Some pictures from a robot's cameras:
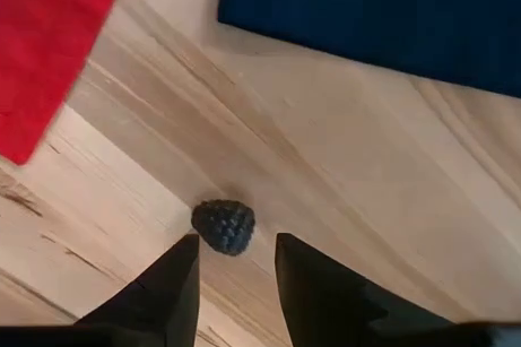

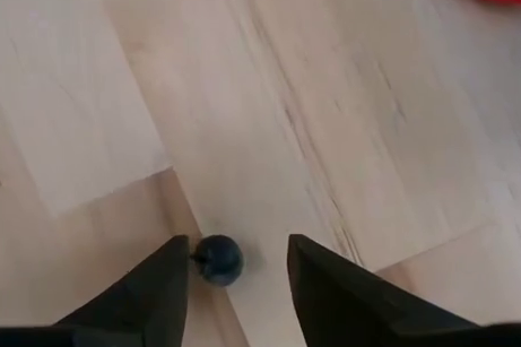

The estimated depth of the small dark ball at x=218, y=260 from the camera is 108 millimeters.
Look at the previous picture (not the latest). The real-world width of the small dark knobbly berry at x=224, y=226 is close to 26 millimeters.
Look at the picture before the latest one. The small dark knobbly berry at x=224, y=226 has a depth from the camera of 150 millimeters.
